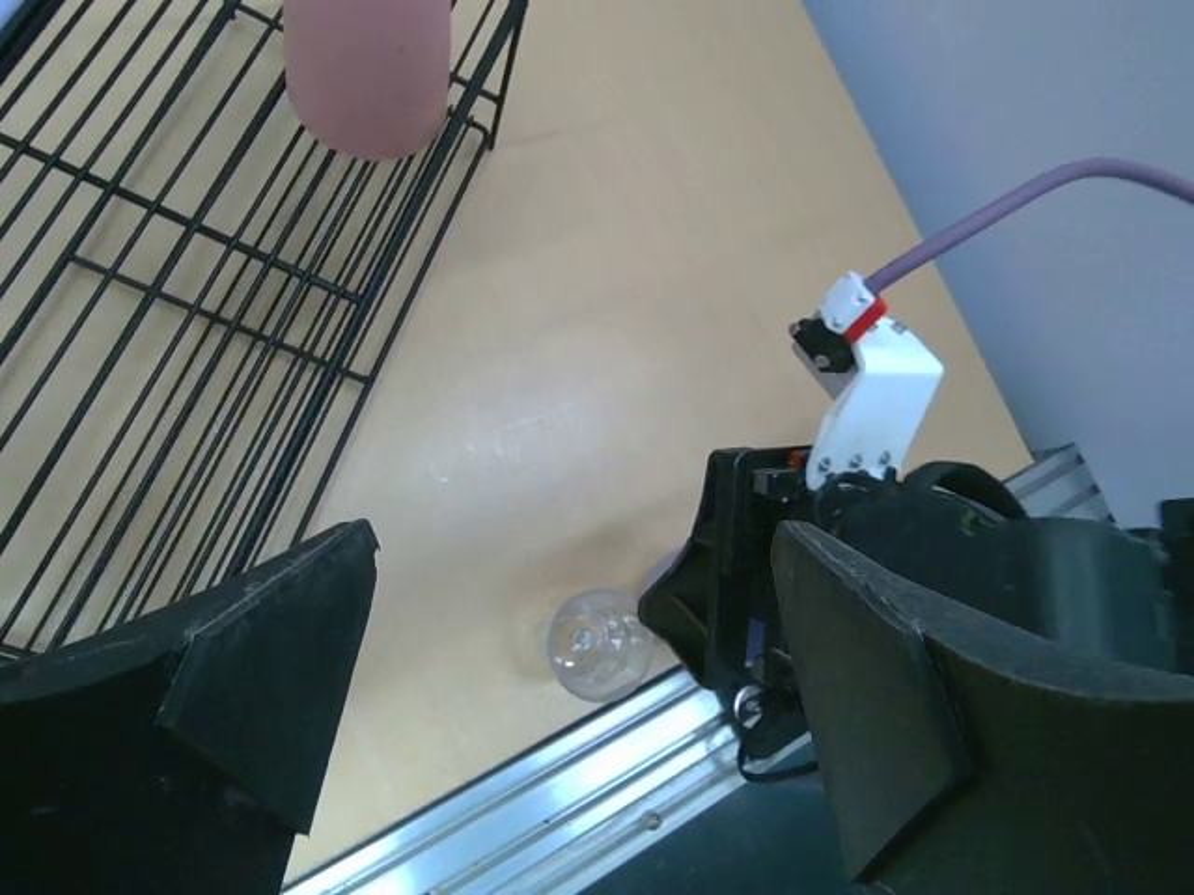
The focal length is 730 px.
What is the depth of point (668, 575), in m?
0.350
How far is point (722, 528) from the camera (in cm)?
29.0
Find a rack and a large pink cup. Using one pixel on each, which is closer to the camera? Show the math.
Rack: at (213, 275), depth ≈ 44.6 cm
Large pink cup: at (366, 60), depth ≈ 30.4 cm
Comparison: 30.4 < 44.6
Closer to the camera: large pink cup
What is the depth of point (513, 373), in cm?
51.2
